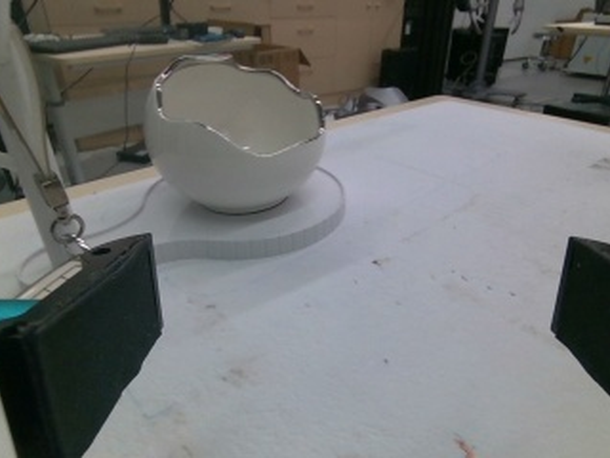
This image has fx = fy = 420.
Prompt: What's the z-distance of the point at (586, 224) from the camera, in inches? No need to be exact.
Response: 13

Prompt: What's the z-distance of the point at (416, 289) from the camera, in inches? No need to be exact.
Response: 10

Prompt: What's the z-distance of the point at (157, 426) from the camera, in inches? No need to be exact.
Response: 7

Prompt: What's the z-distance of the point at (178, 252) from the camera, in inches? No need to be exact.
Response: 11

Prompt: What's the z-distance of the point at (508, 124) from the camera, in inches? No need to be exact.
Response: 24

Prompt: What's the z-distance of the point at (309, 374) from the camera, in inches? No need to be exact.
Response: 8

